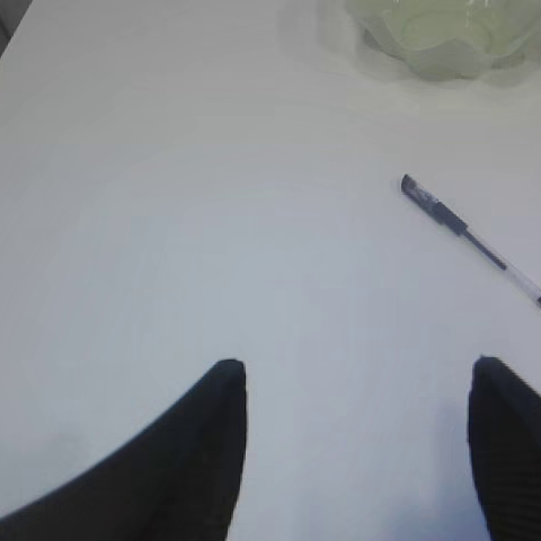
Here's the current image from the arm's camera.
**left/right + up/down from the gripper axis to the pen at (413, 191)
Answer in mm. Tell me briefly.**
Shift 48 millimetres to the right and 41 millimetres down.

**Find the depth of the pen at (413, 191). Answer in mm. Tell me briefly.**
Maybe 444 millimetres.

